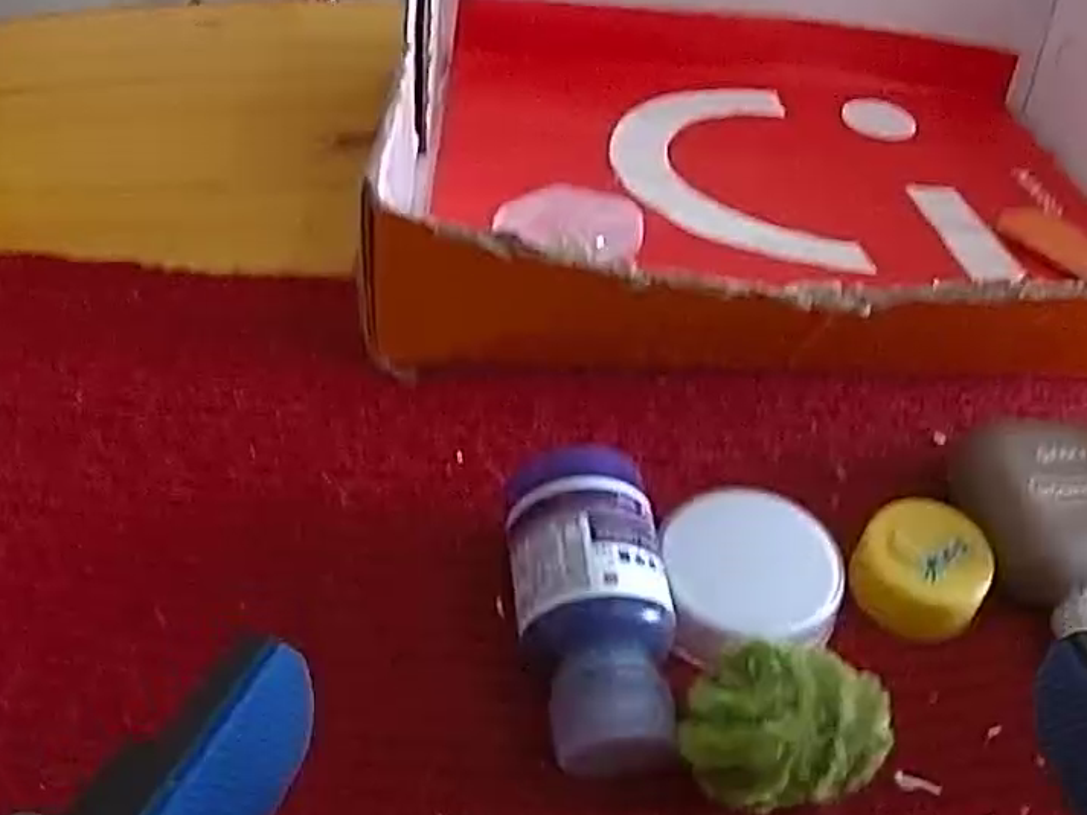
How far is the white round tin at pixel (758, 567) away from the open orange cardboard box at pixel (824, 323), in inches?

2.5in

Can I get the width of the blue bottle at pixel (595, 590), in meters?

Probably around 0.027m.

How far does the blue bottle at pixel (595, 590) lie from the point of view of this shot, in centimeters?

Estimated at 15.1cm.

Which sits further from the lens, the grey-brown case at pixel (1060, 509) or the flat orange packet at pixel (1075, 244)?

That would be the flat orange packet.

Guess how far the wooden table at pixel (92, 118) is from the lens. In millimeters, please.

Approximately 309mm.

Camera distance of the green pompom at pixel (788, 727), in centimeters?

About 13.7cm from the camera.

